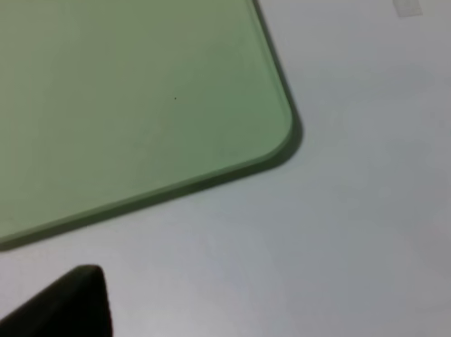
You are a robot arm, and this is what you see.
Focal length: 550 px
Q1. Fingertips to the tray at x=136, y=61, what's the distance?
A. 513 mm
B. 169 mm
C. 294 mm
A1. C

